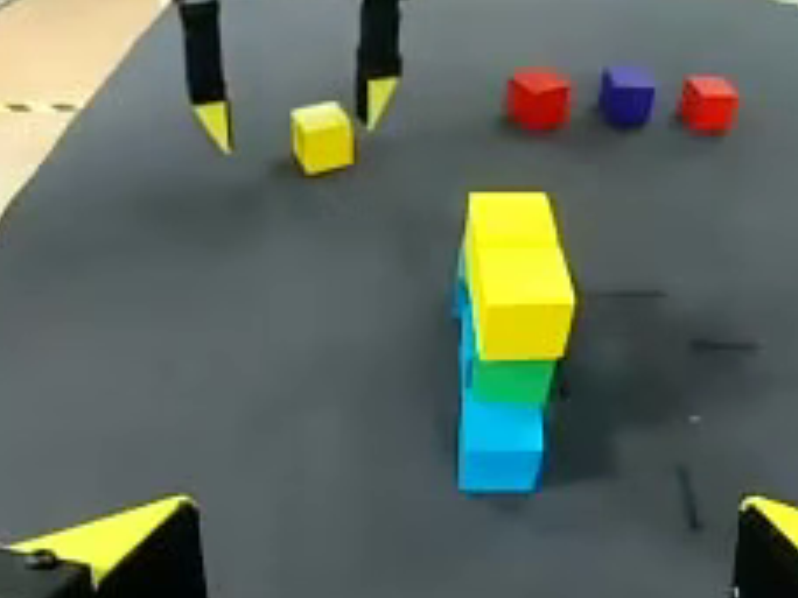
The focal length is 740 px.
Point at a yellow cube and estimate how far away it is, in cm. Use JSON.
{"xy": [523, 285], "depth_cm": 24.9}
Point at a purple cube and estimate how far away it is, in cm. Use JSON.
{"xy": [624, 99], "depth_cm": 50.9}
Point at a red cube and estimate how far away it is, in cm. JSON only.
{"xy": [708, 99], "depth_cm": 50.9}
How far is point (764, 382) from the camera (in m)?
0.34
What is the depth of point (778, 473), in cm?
29.9
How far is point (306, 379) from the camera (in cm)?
32.3
